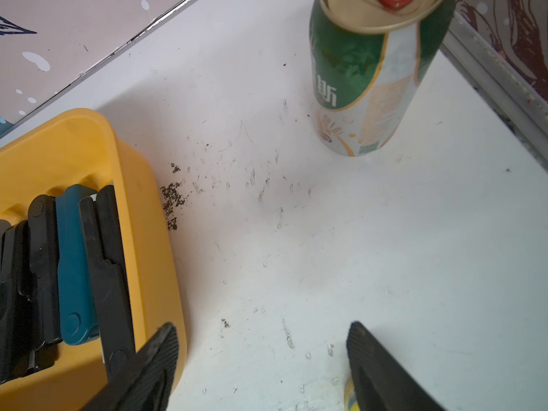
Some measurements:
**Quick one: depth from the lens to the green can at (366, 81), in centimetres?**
11.5 centimetres

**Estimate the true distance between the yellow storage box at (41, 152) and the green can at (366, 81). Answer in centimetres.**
27.7 centimetres

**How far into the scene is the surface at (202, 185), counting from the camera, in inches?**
9.1 inches

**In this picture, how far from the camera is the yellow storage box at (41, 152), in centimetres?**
20.4 centimetres

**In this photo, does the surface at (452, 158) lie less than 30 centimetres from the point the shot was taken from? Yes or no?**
yes

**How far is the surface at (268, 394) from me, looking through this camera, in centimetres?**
18.2 centimetres

